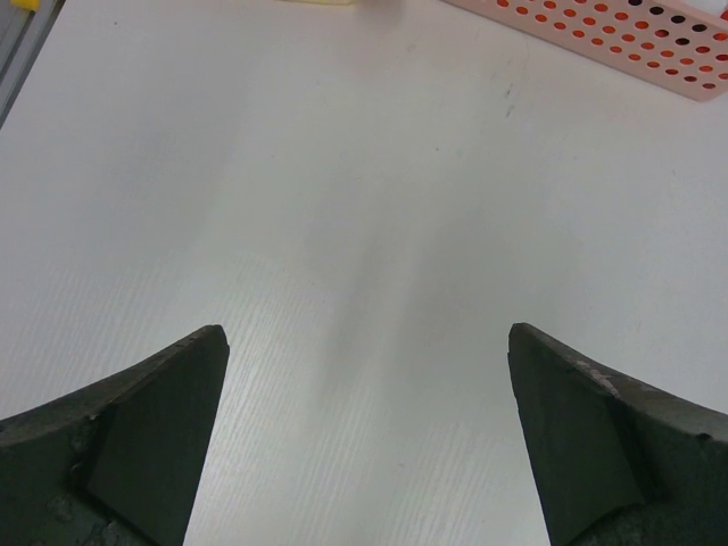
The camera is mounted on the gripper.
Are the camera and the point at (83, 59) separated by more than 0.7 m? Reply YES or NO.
NO
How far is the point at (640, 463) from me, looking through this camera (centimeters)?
7.6 cm
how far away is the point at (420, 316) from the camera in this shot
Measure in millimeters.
344 mm
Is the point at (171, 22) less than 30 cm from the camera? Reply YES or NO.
NO
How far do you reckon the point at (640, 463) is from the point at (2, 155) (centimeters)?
41.4 cm
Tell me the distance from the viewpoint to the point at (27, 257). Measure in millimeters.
336 mm
